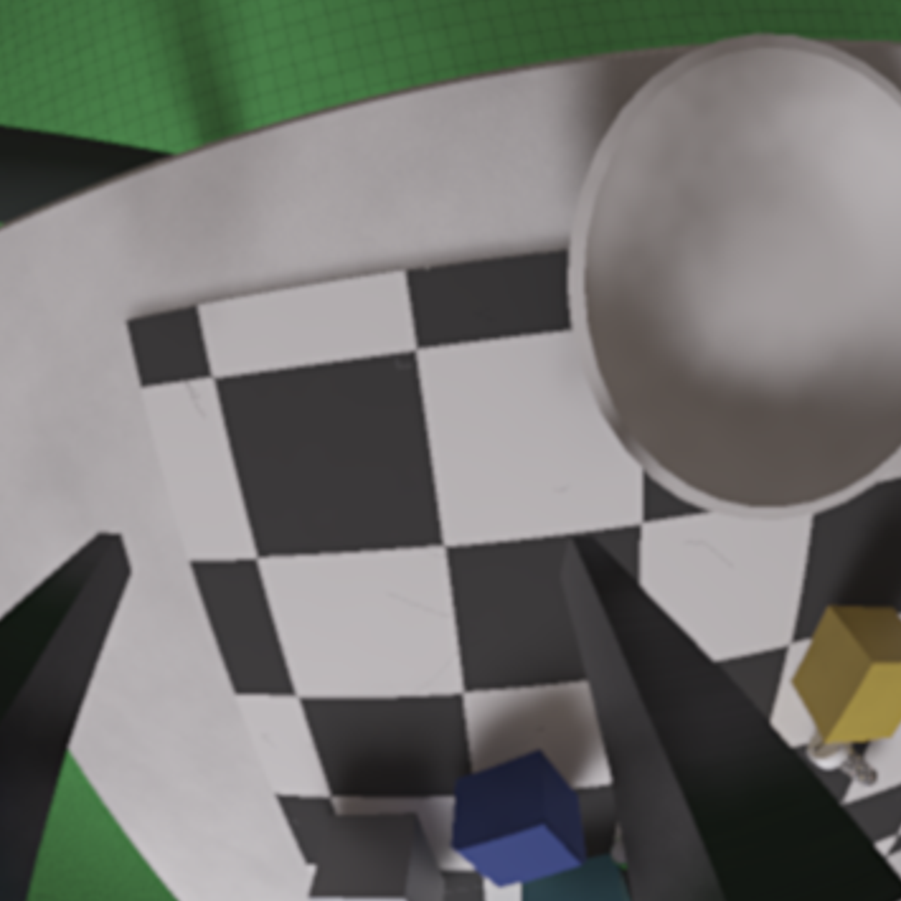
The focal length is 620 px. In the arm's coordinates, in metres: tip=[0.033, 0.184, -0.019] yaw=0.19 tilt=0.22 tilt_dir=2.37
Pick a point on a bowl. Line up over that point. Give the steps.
Bowl: pixel (770, 277)
Spot straight below the gripper: (367, 488)
Error right in the image ≈ 0.096 m
Error up in the image ≈ 0.057 m
Image right, in the arm's axes = (cos(yaw), sin(yaw)) = (cos(0.19), sin(0.19)) = (0.982, 0.189)
Image up, in the arm's axes = (-sin(yaw), cos(yaw)) = (-0.189, 0.982)
Move = error right × image right + error up × image up = 0.096 × (0.982, 0.189) + 0.057 × (-0.189, 0.982) = (0.083, 0.074) m
Target = tip + move = (0.033, 0.184) + (0.083, 0.074) = (0.116, 0.258) m
Distance to move = √(0.083² + 0.074²) = 0.111 m
Lined up before moving (within 0.02 m)? 0.111 ≥ 0.02, so no
